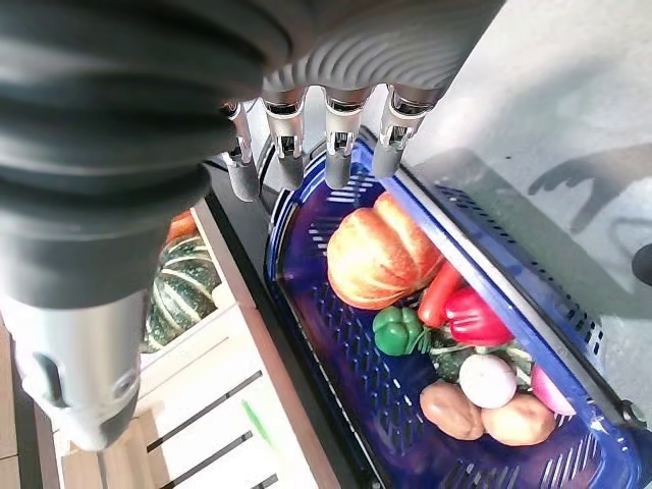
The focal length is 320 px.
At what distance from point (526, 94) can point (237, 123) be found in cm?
64.9

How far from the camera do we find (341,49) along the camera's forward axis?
7.4 cm

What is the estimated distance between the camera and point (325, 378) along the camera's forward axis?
1.598 ft

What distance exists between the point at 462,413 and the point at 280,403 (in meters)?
0.277

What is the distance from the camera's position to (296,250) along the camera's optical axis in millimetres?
577

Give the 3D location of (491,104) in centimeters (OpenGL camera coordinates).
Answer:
(33.9, 29.7, -61.2)

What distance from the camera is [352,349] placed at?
21.43 inches

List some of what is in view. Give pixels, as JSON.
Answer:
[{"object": "striped dark green squash", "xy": [181, 289]}]

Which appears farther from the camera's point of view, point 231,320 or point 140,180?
point 231,320

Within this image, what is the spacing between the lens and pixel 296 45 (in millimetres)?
65

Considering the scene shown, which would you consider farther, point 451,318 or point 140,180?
point 451,318

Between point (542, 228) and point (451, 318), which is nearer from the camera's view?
point (451, 318)

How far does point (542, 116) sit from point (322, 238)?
43.0 centimetres

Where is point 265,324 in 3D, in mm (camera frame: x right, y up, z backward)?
(-70, -96, -502)

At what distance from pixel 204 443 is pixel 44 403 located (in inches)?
24.29

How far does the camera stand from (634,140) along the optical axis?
478 millimetres

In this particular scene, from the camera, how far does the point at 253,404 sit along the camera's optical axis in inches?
19.86

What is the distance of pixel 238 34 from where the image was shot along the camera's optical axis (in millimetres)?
53
